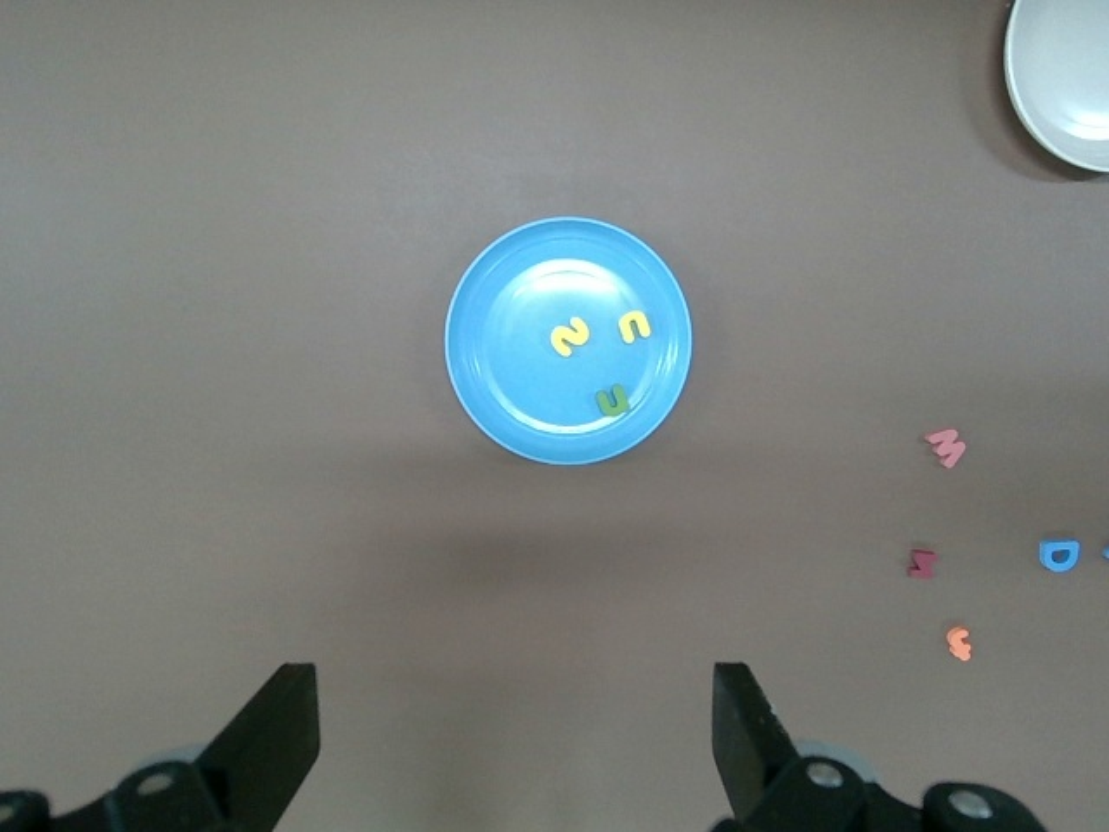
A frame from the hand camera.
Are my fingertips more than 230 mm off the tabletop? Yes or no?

yes

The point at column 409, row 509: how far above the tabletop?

0 mm

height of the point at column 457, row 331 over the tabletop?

19 mm

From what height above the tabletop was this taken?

565 mm

